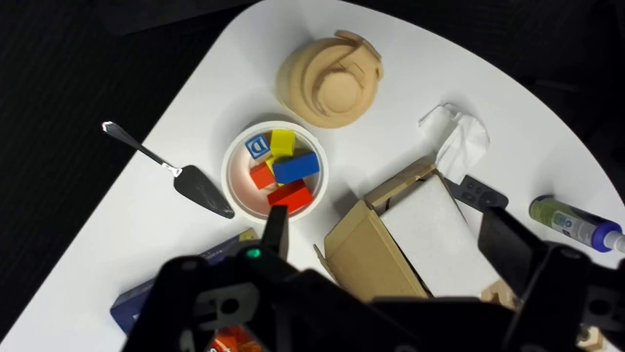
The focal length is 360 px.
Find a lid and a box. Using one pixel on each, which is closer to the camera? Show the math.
Lid: at (342, 77), depth ≈ 30.6 cm
Box: at (127, 307), depth ≈ 54.3 cm
Compare the depths: 30.6 < 54.3
Answer: lid
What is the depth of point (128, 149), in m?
1.250
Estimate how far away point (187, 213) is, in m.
0.570
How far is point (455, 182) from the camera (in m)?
0.621
